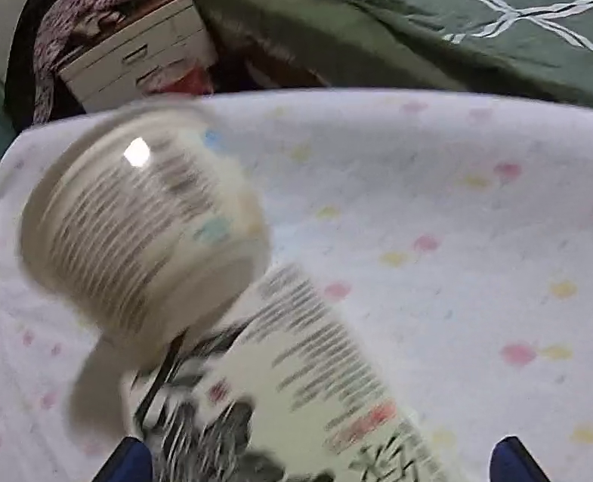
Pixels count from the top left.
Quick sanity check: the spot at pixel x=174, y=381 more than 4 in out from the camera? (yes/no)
yes
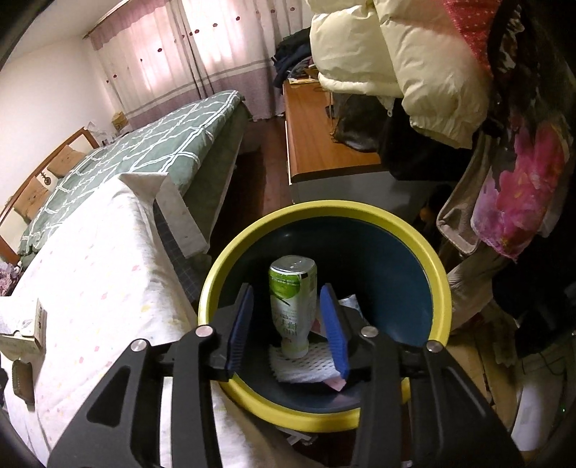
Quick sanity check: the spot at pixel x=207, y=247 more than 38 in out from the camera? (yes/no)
no
